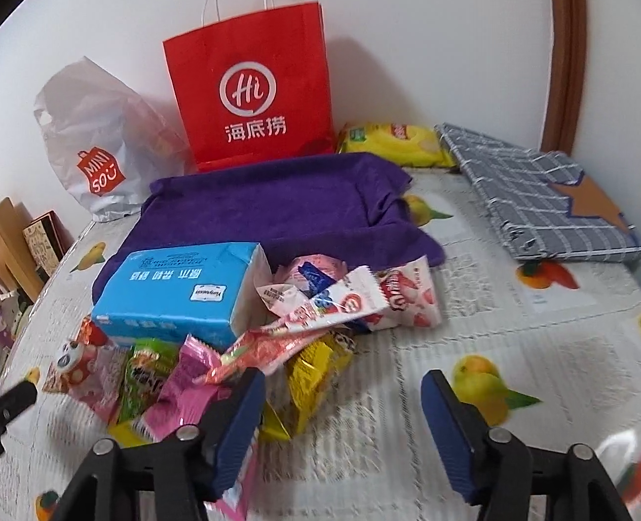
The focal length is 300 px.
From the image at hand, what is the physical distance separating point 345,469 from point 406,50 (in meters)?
0.59

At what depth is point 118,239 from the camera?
1.371ft

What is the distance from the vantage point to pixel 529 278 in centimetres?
25.4

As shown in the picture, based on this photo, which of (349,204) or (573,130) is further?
(573,130)

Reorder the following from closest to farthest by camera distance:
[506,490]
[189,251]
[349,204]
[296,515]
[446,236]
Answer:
[506,490] → [296,515] → [189,251] → [446,236] → [349,204]

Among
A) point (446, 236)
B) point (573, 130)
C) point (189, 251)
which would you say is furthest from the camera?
point (573, 130)

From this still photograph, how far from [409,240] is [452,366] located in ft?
0.43

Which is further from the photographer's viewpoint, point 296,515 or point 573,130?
point 573,130

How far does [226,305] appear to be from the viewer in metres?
0.20

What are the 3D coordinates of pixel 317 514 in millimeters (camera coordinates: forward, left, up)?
(134, 5, -150)

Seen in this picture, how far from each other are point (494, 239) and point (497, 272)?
0.193ft

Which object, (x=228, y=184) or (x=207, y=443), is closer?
(x=207, y=443)

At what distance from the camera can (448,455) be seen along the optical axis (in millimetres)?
71

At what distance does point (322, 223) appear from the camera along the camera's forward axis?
35.4cm

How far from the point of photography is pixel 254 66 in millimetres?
354

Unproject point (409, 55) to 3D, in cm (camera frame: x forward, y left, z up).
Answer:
(43.8, -14.9, 37.5)

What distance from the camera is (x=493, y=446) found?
5.9 cm

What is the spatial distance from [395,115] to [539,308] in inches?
17.04

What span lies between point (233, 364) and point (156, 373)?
3.06 inches

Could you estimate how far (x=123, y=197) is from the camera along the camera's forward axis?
1.477 feet

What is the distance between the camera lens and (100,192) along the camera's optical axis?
43.0cm

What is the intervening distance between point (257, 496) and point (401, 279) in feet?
0.65

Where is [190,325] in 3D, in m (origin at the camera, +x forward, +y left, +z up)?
(0.199, 0.093, -0.044)
